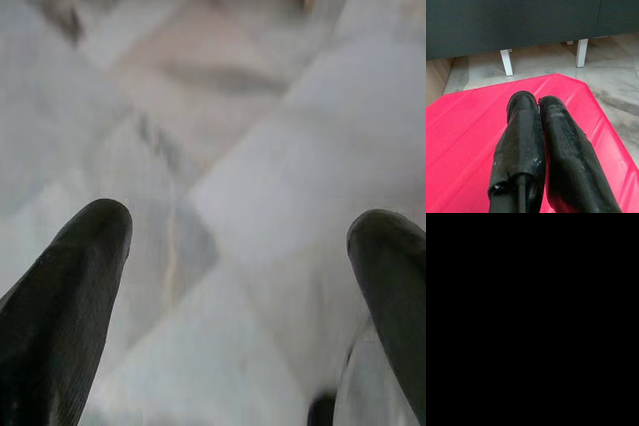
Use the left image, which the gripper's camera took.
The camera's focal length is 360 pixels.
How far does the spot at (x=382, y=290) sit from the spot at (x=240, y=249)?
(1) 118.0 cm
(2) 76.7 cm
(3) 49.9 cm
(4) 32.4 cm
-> (3) 49.9 cm
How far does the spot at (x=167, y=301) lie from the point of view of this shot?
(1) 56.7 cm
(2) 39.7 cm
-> (1) 56.7 cm
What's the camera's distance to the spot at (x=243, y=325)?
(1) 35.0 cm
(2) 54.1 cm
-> (2) 54.1 cm
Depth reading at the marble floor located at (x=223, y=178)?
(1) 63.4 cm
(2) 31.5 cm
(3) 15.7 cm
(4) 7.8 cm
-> (1) 63.4 cm
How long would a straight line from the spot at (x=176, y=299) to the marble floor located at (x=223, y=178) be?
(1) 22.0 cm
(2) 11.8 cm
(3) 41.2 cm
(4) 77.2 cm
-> (1) 22.0 cm
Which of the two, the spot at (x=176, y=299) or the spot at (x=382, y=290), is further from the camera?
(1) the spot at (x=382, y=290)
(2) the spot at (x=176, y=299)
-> (2) the spot at (x=176, y=299)
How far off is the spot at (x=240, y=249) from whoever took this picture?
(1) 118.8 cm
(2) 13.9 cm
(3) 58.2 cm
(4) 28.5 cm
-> (3) 58.2 cm
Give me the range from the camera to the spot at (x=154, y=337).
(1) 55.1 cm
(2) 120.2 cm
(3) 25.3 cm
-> (1) 55.1 cm
